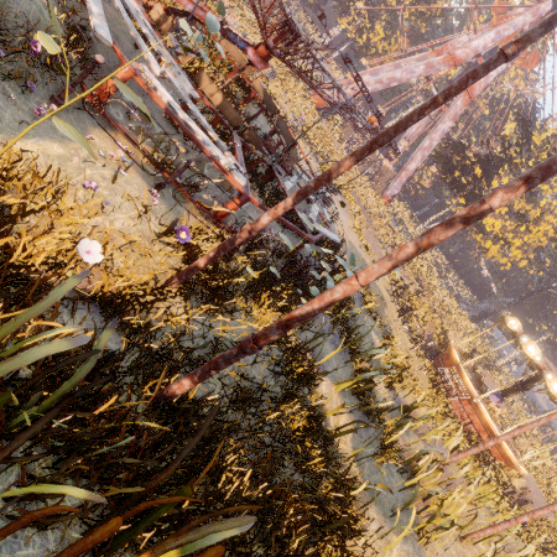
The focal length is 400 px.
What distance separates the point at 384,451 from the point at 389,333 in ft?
24.1

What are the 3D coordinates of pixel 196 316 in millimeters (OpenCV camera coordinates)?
(-1323, 613, 6793)

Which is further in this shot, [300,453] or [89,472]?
[300,453]

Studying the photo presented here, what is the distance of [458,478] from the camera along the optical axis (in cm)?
1226

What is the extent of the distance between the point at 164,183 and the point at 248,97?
10.2 metres

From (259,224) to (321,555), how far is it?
5261 millimetres

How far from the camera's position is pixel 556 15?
13.3 ft

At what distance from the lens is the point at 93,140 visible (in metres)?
7.47

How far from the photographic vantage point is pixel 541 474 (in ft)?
84.1

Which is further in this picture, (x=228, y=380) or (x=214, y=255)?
(x=228, y=380)

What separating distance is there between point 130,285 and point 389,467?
7588 mm

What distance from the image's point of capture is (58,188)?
549 centimetres

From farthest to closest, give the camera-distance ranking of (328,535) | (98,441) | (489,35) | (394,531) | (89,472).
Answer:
(489,35), (394,531), (328,535), (89,472), (98,441)

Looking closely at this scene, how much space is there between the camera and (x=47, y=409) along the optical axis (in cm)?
264

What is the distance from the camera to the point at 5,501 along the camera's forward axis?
2.36m

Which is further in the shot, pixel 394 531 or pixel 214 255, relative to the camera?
pixel 394 531

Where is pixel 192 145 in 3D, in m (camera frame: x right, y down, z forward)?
(-2.08, -3.31, 10.01)

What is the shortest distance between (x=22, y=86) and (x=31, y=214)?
272 centimetres

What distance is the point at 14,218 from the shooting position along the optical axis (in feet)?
15.4

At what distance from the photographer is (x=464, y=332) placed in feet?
143

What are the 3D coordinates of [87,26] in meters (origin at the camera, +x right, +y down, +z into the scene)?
(-3.70, -4.95, 8.07)

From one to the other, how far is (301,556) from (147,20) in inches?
434

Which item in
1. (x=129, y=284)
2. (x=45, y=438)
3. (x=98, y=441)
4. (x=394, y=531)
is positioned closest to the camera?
(x=45, y=438)
